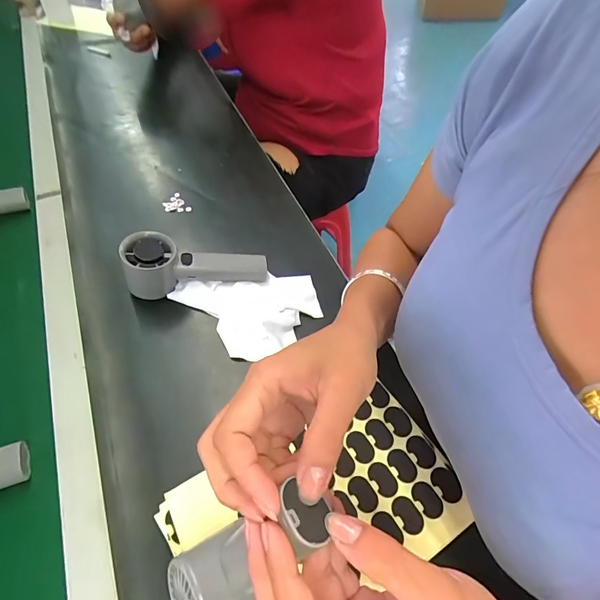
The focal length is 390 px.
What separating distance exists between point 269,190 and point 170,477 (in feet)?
1.320

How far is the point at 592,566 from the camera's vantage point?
0.584ft

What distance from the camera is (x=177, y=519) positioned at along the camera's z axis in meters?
0.314

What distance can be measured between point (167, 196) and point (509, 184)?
44.7cm

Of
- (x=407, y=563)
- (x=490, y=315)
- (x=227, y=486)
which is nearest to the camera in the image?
(x=407, y=563)

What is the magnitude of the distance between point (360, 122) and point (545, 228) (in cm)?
72.6

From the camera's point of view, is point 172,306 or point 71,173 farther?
point 71,173

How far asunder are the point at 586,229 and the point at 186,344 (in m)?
0.356

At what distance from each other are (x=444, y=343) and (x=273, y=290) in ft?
0.820

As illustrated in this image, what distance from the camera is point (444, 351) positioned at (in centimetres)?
25.0

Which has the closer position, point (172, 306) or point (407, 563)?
point (407, 563)

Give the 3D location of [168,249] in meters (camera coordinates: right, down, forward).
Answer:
(-0.145, -0.056, 0.431)

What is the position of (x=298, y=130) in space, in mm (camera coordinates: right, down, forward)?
(-2, -348, 802)

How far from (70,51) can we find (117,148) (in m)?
0.320

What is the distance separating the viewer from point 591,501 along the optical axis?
0.590 ft

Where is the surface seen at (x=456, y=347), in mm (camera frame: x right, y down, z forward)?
(97, 29, 243)

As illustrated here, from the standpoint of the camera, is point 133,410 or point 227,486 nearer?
point 227,486

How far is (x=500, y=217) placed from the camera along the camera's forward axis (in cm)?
22.1

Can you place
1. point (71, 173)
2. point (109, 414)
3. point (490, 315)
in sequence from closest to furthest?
point (490, 315) < point (109, 414) < point (71, 173)

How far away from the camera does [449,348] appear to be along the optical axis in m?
0.247

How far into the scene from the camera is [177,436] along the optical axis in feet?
1.173

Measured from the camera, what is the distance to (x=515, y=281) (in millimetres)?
213

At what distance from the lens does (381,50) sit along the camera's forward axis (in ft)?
2.727
